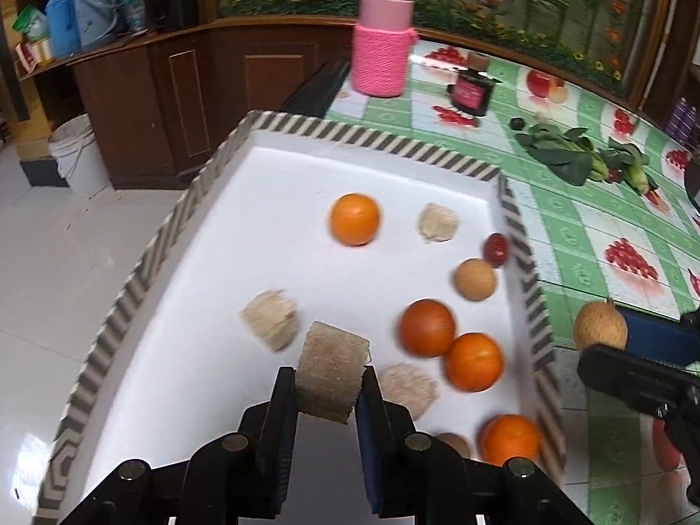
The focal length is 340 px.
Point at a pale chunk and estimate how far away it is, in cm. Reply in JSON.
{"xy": [437, 222], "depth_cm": 22.7}
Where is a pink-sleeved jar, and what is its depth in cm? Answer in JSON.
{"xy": [382, 43], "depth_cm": 34.6}
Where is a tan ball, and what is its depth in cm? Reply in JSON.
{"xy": [475, 279], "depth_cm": 19.7}
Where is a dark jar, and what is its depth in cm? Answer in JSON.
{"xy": [469, 89], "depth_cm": 38.4}
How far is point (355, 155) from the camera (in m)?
0.27
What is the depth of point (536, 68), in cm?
89.6
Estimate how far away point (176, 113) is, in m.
1.18
